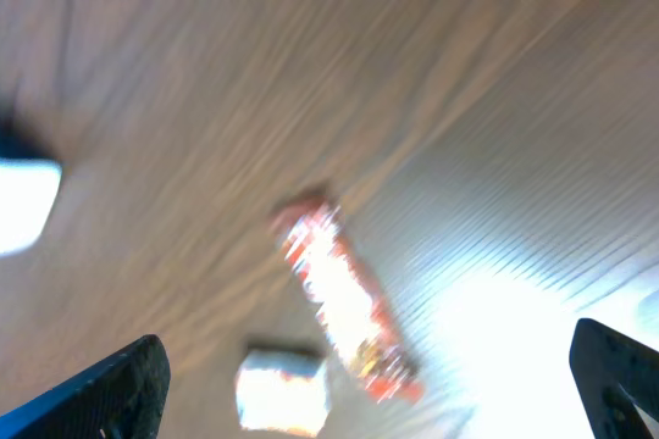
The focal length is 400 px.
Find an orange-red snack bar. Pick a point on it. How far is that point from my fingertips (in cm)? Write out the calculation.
Where the fingertips would meet: pixel (360, 363), depth: about 9.5 cm
Orange-red snack bar: pixel (342, 285), depth: about 32.2 cm
Forward = object depth - fingertip depth = 32.2 - 9.5 = 22.7 cm
Right of the fingertips: about -1.5 cm
Down from the fingertips: about 2.0 cm
Distance = sqrt(forward^2 + right^2 + down^2) = sqrt(22.7^2 + (-1.5)^2 + 2.0^2) = 22.8 cm
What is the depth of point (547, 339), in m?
0.296
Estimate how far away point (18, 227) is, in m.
0.366
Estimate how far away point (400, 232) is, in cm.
30.2
